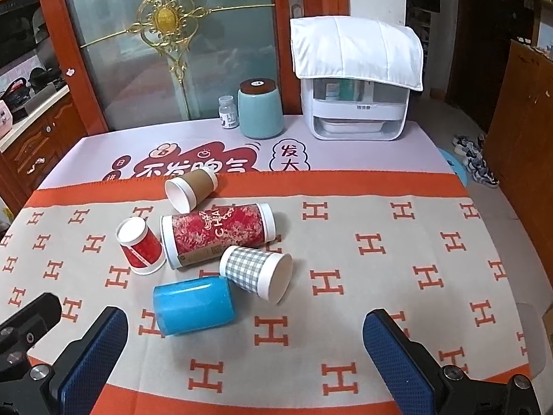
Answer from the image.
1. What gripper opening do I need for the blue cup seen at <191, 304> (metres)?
0.070 m
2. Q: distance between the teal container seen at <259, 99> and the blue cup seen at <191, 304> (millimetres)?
503 mm
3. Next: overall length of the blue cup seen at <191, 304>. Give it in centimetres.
10.6 cm
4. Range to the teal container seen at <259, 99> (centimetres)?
63.0 cm
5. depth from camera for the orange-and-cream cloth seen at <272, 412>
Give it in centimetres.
30.9 cm
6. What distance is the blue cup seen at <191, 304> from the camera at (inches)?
14.4 in
